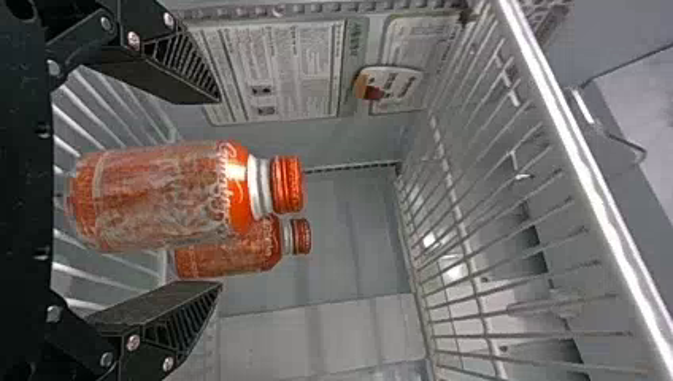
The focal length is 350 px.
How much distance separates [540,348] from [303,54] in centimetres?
48.0

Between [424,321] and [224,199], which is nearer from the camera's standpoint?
[224,199]

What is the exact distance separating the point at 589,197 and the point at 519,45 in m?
0.10

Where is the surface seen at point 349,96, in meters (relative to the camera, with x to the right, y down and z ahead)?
(0.009, -0.100, 0.370)

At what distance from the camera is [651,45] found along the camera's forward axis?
35.5 cm

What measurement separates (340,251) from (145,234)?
340mm

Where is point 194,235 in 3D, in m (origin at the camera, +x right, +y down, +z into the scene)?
(-0.086, 0.027, 0.201)

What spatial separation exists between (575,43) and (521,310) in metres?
0.27

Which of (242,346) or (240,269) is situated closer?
(240,269)

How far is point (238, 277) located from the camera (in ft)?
1.59

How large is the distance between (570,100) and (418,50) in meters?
0.15

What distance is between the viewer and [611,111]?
373 mm

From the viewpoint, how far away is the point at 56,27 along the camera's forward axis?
0.10 meters

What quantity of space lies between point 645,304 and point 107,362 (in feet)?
0.67

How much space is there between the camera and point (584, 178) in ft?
0.56

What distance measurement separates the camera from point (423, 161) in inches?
16.37

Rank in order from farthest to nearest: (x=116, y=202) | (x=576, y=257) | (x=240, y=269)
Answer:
(x=576, y=257)
(x=240, y=269)
(x=116, y=202)

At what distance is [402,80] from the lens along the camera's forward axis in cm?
34.7

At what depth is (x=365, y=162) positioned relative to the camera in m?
0.52

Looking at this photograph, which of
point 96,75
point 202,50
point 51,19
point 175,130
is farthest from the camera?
point 175,130

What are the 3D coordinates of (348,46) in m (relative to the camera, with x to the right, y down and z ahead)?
(0.006, -0.127, 0.306)

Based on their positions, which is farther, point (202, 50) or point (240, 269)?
point (240, 269)

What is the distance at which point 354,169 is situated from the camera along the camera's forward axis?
0.53 meters
